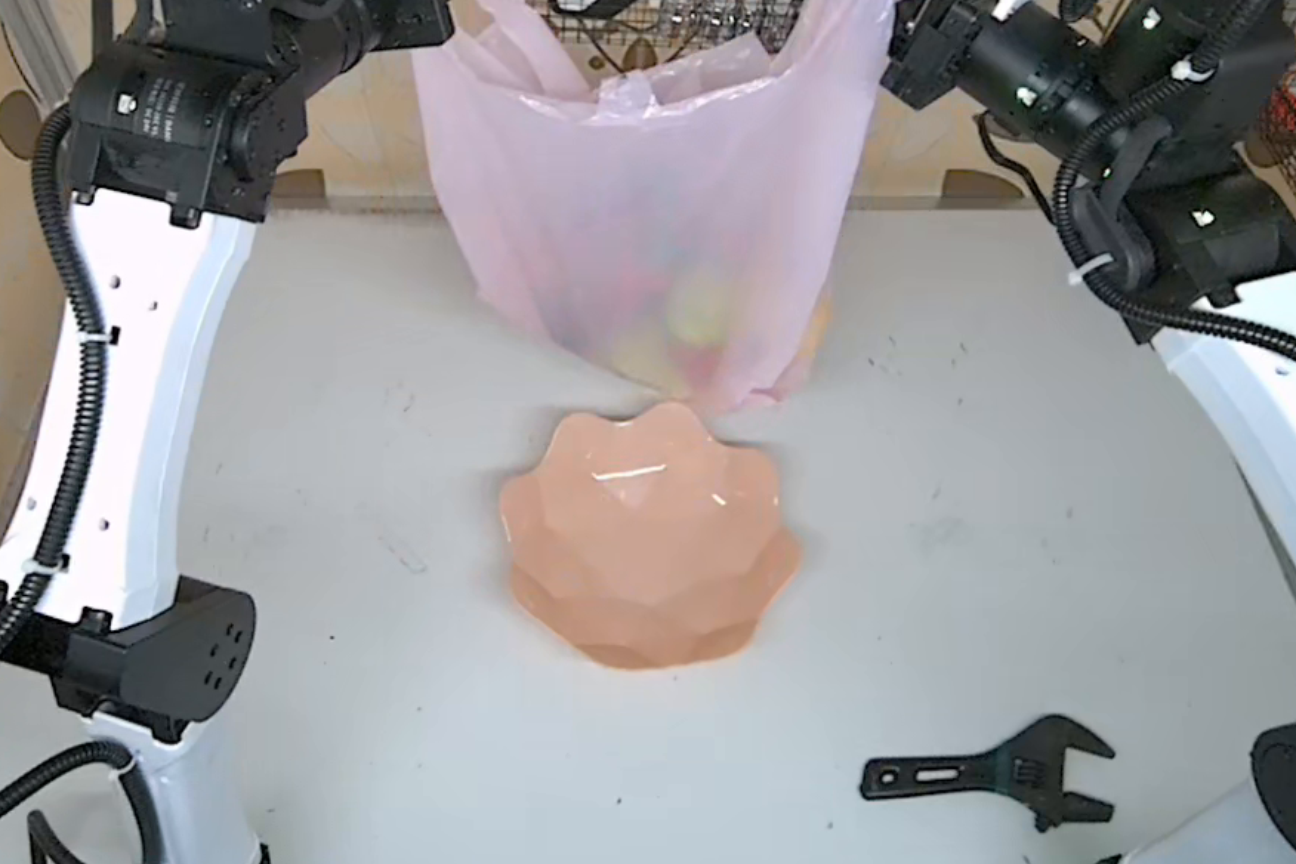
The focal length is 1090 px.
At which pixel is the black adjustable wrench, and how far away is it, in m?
(1031, 761), 0.837 m
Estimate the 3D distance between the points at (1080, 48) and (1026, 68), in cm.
2.9
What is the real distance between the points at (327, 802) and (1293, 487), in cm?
76.1
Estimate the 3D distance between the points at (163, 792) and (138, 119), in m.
0.351
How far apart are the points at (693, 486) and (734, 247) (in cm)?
30.3
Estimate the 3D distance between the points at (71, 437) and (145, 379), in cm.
3.8
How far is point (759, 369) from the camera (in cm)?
79.3
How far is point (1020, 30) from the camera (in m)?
0.562
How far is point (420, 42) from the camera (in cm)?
59.0
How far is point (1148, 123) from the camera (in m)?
0.515
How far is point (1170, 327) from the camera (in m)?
0.505
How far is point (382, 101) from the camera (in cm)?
116.4
